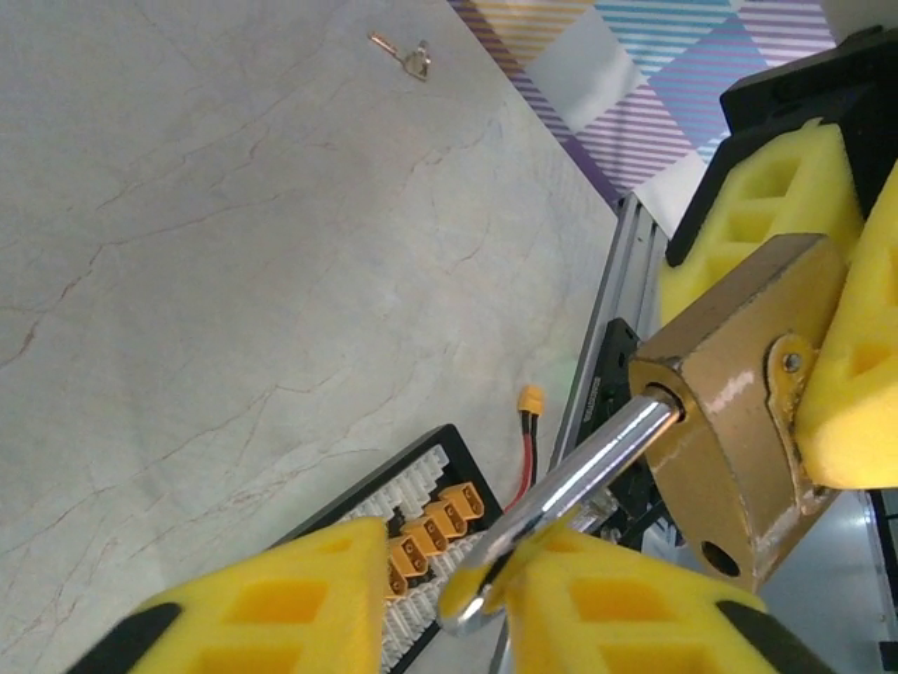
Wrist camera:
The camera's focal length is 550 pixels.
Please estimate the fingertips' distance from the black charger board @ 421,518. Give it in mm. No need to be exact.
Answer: 149 millimeters
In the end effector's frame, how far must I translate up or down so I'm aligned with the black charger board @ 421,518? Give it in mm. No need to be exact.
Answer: 100 millimeters down
